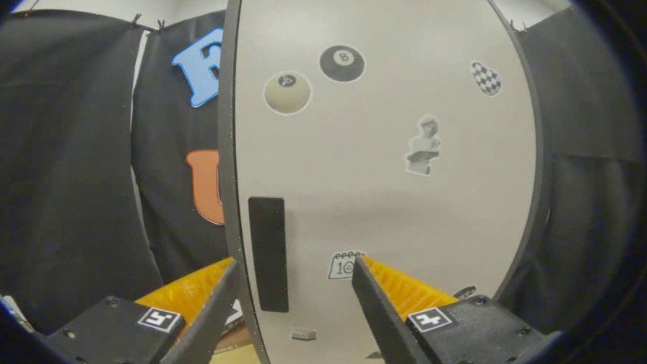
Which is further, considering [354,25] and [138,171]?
[138,171]

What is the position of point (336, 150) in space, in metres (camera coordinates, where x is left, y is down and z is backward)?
(-0.012, -0.032, -0.212)

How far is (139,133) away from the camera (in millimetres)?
796

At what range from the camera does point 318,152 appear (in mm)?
213

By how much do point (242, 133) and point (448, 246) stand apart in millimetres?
257

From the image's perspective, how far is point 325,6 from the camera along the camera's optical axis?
18.9 centimetres

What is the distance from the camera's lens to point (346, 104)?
20.5cm

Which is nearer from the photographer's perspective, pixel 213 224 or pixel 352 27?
pixel 352 27

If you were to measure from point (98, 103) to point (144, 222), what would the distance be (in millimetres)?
646

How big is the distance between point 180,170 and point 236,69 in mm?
781

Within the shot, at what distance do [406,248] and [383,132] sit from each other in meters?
0.137

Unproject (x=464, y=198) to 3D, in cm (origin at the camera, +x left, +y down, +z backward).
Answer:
(-15.2, 2.0, -22.1)

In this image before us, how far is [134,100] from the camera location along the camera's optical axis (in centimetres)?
78.7

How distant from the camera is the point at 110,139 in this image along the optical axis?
67.2 centimetres

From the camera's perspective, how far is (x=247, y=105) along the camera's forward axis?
20.6cm

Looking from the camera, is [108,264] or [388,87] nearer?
[388,87]

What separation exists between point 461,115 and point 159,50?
51.05 inches

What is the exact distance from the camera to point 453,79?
19.9cm

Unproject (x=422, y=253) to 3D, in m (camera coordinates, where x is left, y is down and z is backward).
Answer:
(-0.109, 0.089, -0.232)

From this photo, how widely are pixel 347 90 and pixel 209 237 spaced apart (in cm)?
83.1

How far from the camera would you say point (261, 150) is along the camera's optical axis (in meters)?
0.212
